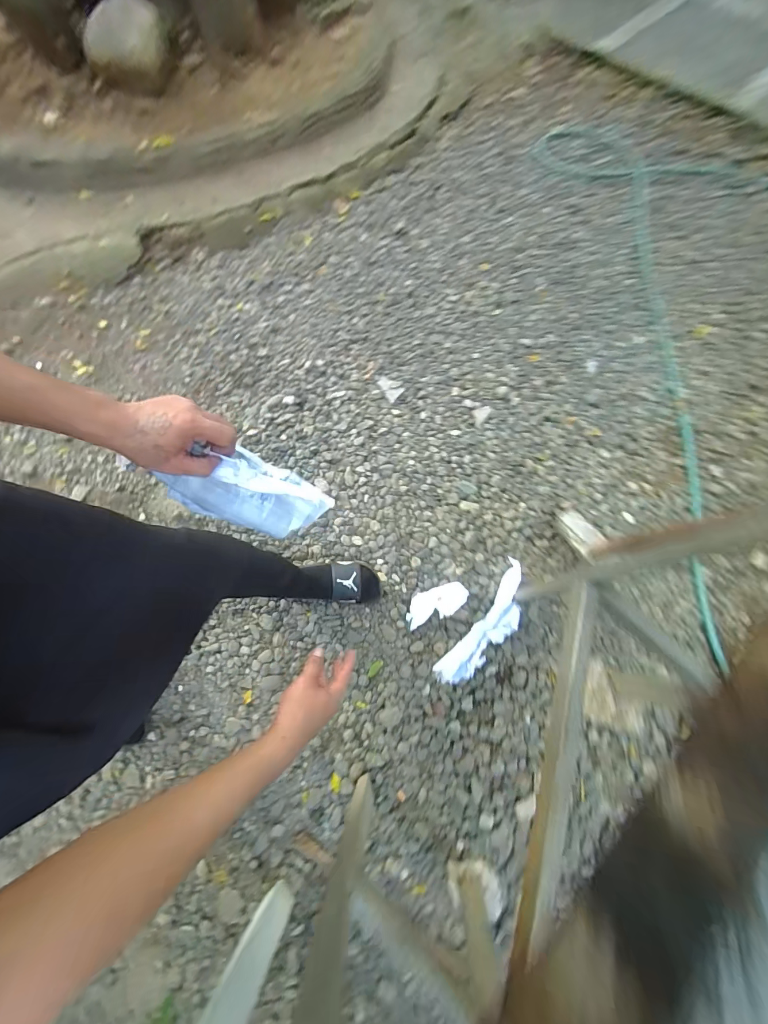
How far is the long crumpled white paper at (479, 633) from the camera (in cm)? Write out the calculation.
Endpoints: (521, 568), (440, 682)
True size ≈ 36.7 cm
Apparent size = sqrt((521 - 440)^2 + (682 - 568)^2) = 140 px
Focal length ≈ 360 px
Distance = focal length * true size / apparent size = 360 * 36.7 / 140 = 94.4 cm
